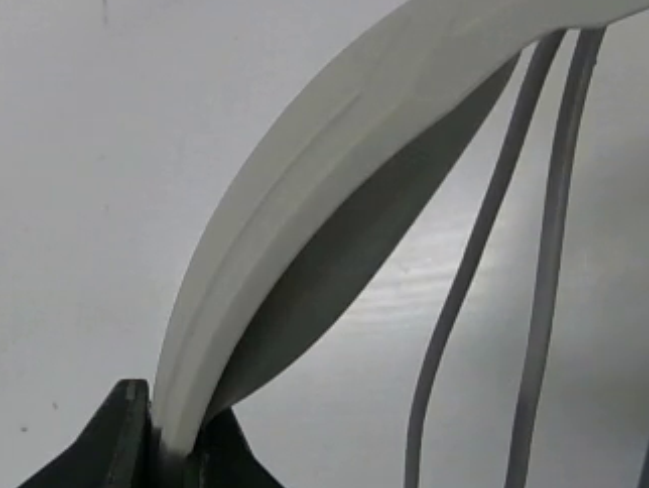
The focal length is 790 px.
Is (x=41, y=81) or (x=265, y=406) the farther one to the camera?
(x=41, y=81)

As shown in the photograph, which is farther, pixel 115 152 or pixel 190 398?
pixel 115 152

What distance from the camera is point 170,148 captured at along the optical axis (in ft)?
1.281

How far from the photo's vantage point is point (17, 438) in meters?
0.413

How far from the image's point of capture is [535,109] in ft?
1.110

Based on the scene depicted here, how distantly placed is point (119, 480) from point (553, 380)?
270mm

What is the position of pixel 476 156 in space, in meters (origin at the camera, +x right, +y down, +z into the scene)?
(0.062, -0.036, 0.347)

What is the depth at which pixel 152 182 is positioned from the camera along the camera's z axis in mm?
392

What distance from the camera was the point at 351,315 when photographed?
359mm

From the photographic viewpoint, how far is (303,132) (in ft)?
0.350

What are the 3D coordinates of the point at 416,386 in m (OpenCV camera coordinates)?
(0.039, 0.062, 0.349)

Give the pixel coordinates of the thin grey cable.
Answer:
(545,271)

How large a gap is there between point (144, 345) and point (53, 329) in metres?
0.057

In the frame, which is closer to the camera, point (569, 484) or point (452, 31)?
point (452, 31)

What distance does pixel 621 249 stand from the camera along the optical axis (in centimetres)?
32.7

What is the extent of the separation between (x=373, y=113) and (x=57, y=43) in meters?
0.359

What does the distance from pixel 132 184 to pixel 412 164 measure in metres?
0.304

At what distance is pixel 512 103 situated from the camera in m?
0.342
